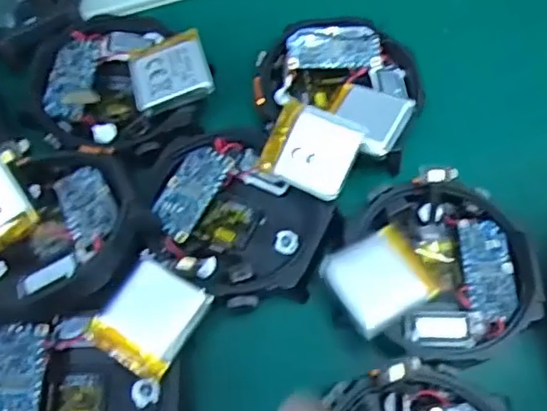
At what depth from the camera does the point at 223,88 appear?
0.188m

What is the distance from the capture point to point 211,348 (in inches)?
5.94

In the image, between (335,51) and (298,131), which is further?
(335,51)

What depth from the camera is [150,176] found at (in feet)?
0.553

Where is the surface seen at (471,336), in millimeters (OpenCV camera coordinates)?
(50, 33, 151)

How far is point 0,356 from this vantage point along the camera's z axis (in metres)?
0.139

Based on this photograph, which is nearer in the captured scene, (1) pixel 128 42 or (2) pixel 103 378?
(2) pixel 103 378

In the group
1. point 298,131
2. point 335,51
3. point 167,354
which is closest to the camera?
point 167,354

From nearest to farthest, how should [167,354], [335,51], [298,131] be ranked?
[167,354] → [298,131] → [335,51]

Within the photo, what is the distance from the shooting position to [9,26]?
7.39 inches

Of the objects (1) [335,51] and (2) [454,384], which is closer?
(2) [454,384]

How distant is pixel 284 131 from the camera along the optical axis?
0.162m

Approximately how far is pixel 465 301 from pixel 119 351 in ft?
0.284

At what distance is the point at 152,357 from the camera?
0.454 ft

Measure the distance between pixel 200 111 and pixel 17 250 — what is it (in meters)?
0.063

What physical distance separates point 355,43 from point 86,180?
90 millimetres

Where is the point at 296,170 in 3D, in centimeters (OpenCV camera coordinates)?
(0.6, -0.9, 15.9)

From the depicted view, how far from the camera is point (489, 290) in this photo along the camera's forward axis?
0.155 meters

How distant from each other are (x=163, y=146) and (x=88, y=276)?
4.5 centimetres

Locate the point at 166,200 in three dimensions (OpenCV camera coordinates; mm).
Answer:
(-29, -1, 161)

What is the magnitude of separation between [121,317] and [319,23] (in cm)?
10.6

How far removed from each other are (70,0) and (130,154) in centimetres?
6.3

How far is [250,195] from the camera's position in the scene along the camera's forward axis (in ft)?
0.556
